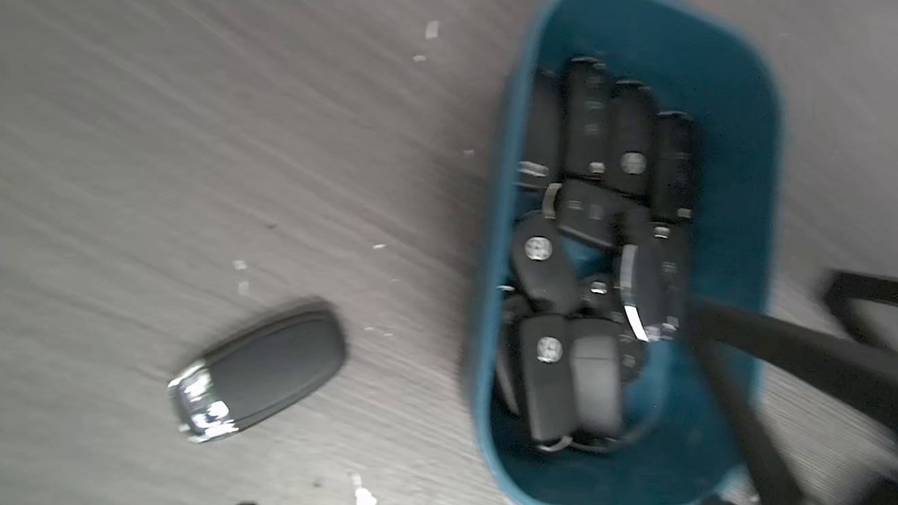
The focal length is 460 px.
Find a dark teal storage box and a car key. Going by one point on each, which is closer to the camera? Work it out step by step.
Dark teal storage box: at (606, 18), depth: about 24.4 cm
Car key: at (633, 101), depth: about 28.2 cm
Compare the depths: 24.4 < 28.2
Answer: dark teal storage box
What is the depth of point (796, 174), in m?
0.353
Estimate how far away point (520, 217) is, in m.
0.254
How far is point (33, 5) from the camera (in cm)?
20.4
